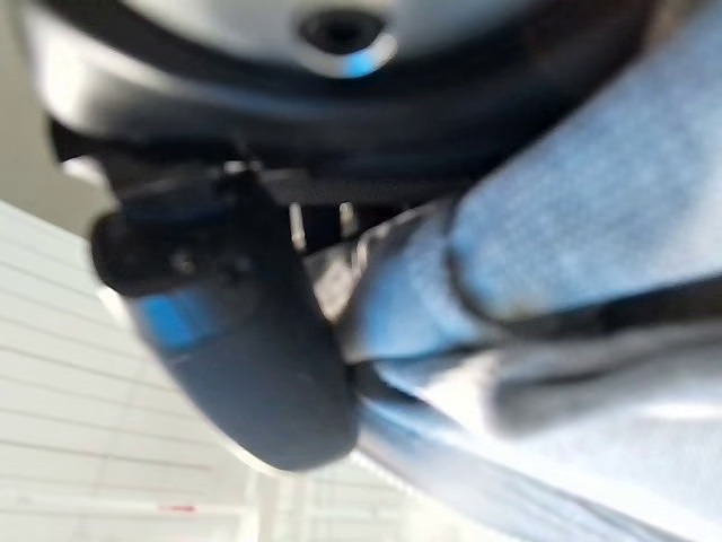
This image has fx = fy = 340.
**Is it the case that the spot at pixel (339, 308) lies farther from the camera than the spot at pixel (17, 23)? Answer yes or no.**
yes

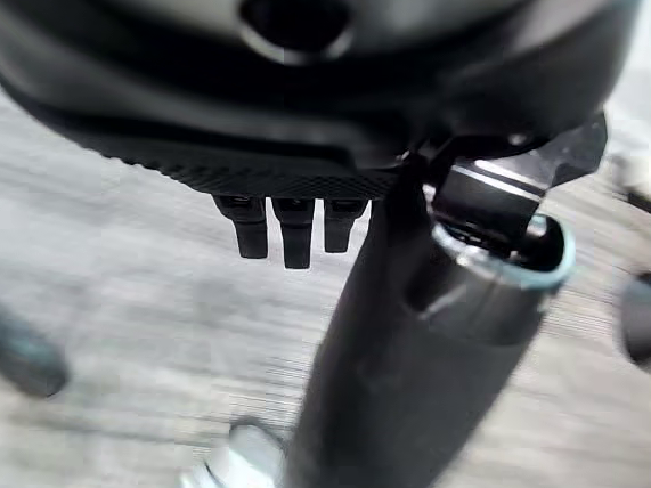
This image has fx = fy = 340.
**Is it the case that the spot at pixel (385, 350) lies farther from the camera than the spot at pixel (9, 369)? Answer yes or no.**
no

